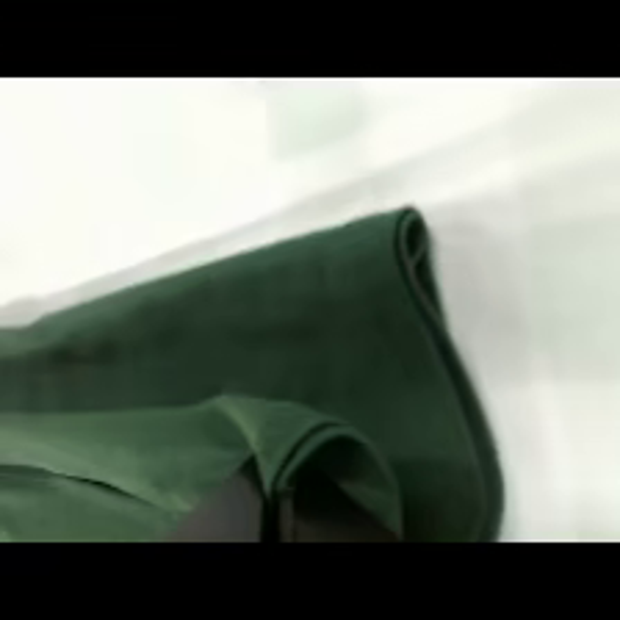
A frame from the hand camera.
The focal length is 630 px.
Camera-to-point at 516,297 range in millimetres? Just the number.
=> 180
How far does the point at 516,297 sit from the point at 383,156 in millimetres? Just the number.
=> 60
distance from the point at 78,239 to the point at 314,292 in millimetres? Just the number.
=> 166
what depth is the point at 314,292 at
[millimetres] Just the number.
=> 211
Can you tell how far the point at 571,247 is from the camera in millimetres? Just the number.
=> 167
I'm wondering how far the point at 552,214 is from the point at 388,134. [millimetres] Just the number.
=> 56
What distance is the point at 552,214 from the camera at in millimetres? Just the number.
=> 168
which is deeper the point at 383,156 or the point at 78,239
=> point at 78,239
